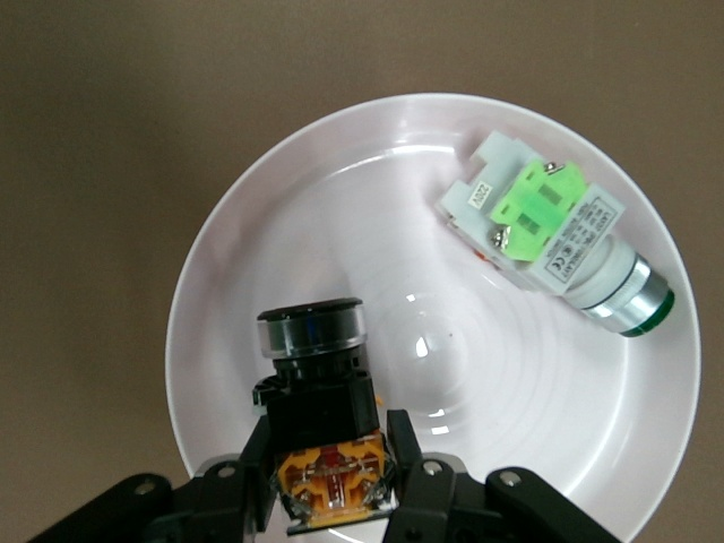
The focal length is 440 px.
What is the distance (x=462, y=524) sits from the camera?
0.340ft

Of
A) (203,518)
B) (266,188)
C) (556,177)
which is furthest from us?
(266,188)

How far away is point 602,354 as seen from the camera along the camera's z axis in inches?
6.60

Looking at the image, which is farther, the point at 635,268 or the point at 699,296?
the point at 699,296

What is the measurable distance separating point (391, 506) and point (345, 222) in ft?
0.31

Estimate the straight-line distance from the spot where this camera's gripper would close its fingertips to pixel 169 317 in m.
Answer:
0.08

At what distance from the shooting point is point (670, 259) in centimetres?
16.6

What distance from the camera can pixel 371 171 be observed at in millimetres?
163

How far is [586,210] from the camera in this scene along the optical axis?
0.14m

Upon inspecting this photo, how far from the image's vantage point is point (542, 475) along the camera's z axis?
0.549ft

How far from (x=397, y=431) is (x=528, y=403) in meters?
0.06

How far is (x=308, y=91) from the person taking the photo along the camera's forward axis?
16.6 centimetres

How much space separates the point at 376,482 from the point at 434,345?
0.191 ft

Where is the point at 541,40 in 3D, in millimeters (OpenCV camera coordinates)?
(69, -92, 171)

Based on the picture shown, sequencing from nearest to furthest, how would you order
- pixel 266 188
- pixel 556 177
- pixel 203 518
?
pixel 203 518, pixel 556 177, pixel 266 188

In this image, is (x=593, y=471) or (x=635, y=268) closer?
(x=635, y=268)

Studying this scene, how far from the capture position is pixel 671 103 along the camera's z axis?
0.17 meters

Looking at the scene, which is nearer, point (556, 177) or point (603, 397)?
point (556, 177)

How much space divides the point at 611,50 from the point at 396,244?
117 millimetres

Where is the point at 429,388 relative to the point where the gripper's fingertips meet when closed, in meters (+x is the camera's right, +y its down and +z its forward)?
(0.035, -0.016, 0.002)

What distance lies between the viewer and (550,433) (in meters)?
0.17

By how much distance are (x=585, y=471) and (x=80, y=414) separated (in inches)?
7.66

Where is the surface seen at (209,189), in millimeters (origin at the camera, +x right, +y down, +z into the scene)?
(-58, -32, 165)

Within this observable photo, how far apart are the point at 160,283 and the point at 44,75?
0.09 m

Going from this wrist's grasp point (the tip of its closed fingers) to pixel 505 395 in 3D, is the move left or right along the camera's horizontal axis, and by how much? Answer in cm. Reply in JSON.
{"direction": "right", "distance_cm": 6.4}

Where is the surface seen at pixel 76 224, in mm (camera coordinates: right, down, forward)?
(-108, -18, 163)

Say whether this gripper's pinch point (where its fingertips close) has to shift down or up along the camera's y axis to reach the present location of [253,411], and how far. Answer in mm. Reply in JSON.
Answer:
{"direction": "up", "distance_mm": 19}
